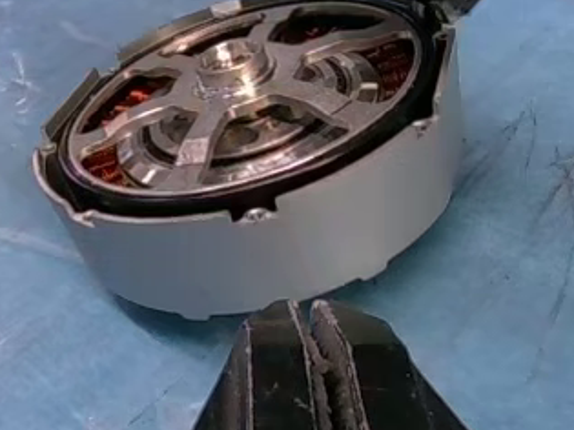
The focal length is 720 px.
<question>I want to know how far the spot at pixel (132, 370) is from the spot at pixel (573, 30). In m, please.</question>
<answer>0.148 m</answer>
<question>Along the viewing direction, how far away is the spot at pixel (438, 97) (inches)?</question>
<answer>5.2 in</answer>
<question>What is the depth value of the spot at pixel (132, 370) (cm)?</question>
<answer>14.8 cm</answer>
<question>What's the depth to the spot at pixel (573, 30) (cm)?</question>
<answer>20.4 cm</answer>
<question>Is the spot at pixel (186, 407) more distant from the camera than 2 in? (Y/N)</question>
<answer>Y</answer>
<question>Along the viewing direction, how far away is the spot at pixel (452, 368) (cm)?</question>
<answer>13.1 cm</answer>
